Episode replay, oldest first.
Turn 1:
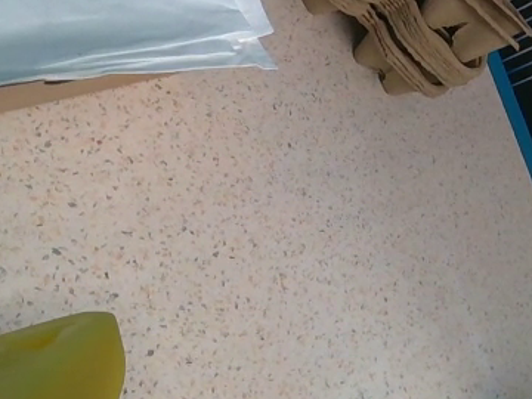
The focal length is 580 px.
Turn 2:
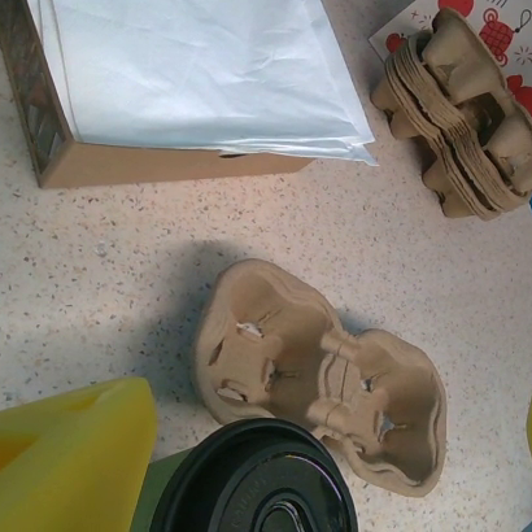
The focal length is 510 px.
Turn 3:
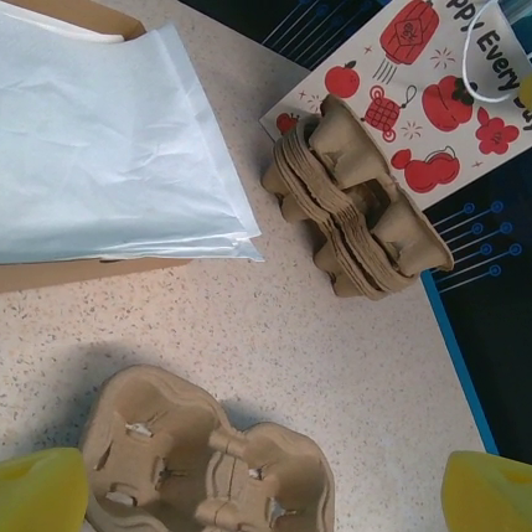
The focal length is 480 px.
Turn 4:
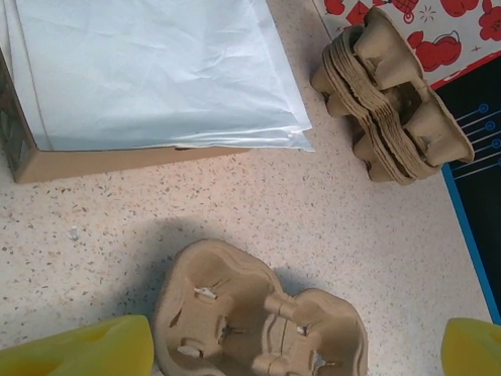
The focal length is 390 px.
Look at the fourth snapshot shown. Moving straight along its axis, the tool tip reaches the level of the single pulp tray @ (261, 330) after 15.6 cm.
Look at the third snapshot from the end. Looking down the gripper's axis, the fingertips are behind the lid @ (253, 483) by 5.0 cm.
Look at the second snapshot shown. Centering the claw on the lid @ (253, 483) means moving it 3.1 cm left and 9.4 cm down.
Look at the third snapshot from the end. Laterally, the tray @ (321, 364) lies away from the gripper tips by 1.3 cm left.
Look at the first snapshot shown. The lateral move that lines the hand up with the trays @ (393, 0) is 4.7 cm right.
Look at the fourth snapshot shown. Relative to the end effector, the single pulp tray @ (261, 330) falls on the left.
